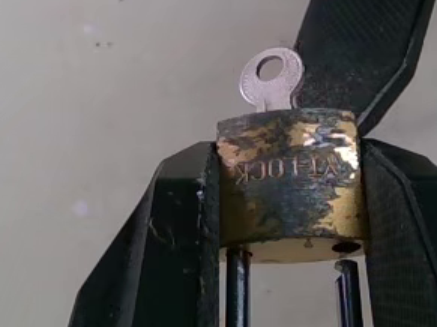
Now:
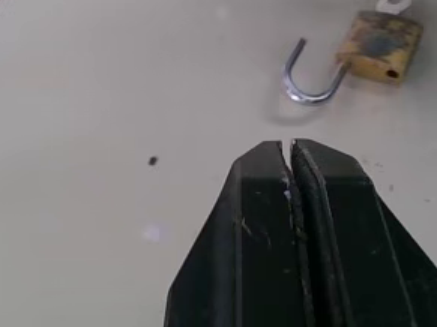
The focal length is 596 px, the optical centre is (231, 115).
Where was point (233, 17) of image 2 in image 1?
[97, 214]
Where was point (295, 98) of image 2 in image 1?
hidden
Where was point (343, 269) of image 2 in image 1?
on the gripper
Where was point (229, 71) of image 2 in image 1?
hidden
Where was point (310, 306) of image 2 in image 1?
on the gripper
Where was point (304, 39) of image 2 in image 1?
hidden
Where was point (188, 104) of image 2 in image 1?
out of view
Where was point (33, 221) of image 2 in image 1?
out of view
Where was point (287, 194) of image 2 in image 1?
on the gripper
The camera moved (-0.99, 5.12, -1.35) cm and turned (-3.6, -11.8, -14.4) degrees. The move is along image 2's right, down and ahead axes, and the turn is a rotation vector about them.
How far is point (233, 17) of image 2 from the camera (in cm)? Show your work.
Match in image 1: (97, 214)
Lens distortion: small
Corrected for the turn = (97, 214) rotated by (3.6, 11.8, 14.4) degrees = (206, 154)
Shift in y = 154 - 17 = 137 px
Pixels from centre = 154 - 115 = 39 px
Depth = (focal length · move down - pixels from centre · move ahead) / shift = (596 · 5.12 - 39 · (-1.35)) / 137 = (3051.52 - (-52.65)) / 137 = 3104.17 / 137 = 22.7 cm
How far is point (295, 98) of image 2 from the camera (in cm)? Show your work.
Match in image 1: hidden, so can't triangulate
Depth by eye ≈ 19.9 cm
